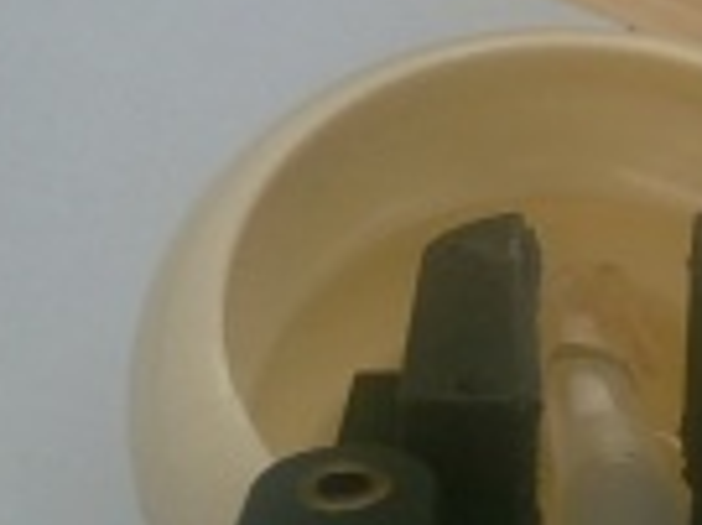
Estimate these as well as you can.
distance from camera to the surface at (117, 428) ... 23.7 centimeters
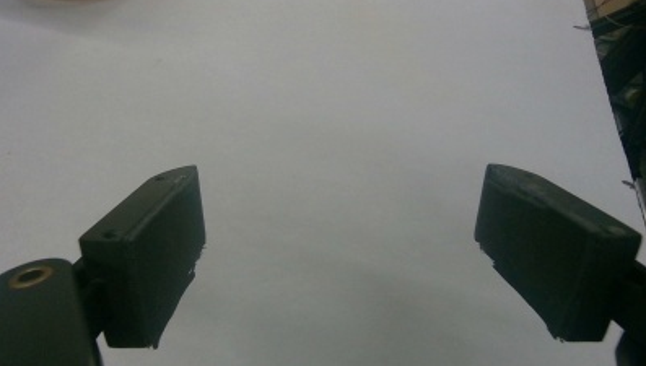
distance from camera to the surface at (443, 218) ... 15.0 centimeters
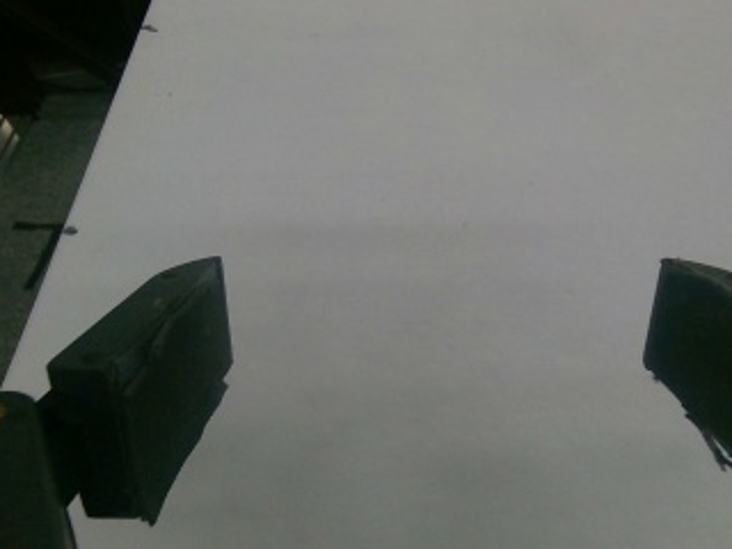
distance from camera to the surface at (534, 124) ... 21.1 centimeters
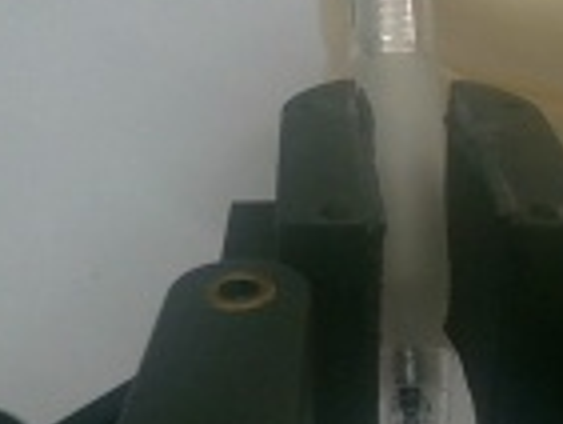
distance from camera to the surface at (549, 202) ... 7.9 centimeters
